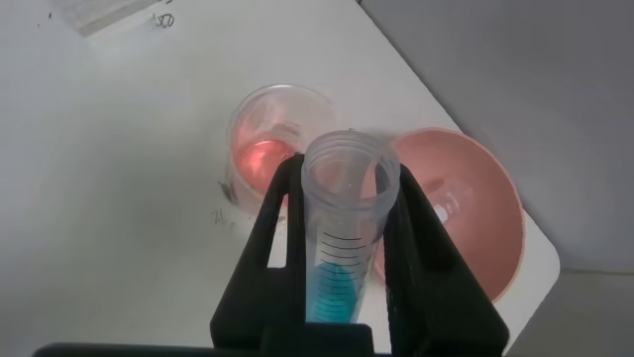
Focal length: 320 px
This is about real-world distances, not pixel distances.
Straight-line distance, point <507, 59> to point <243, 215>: 27 cm.
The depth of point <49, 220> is 25 cm.
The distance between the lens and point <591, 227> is 32 cm.
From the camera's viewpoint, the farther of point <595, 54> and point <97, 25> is point <97, 25>.
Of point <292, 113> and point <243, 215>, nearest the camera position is point <292, 113>.
